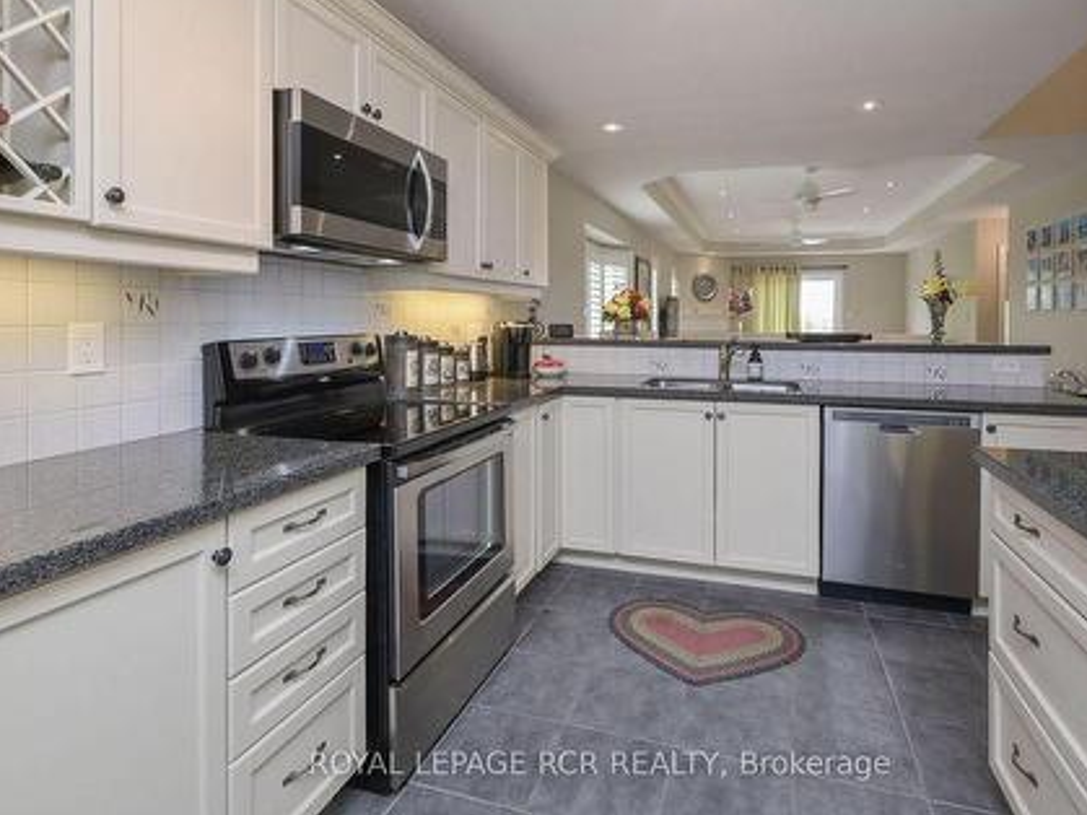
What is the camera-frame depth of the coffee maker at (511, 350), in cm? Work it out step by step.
Opposite edges: (514, 322), (514, 379)
True size across the line of sight ≈ 30.8 cm
Apparent size = 379 - 322 = 57 px
Focal length ≈ 610 px
Depth = focal length × true size / apparent size = 610 × 30.8 / 57 = 329.6 cm
